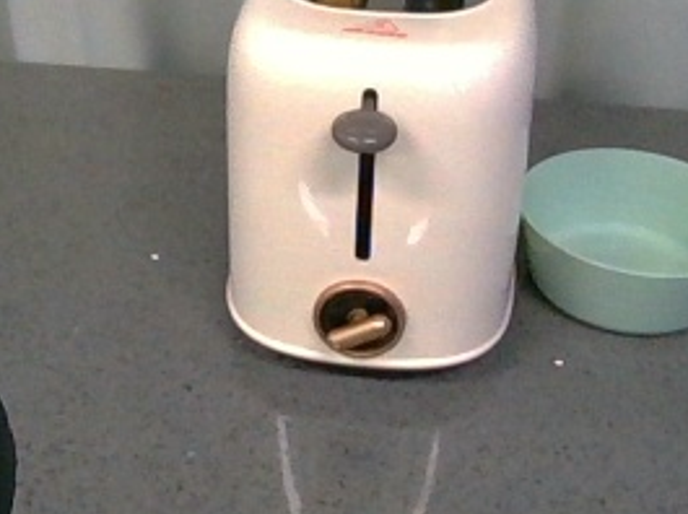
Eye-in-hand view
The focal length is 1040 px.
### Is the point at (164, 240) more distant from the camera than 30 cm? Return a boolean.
True

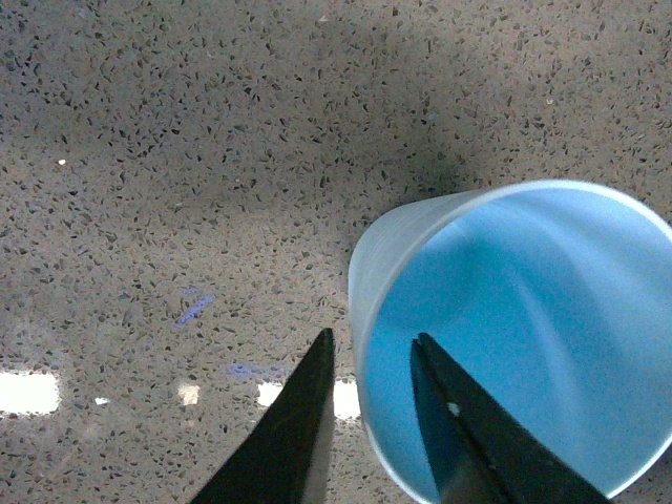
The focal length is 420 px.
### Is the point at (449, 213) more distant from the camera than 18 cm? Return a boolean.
False

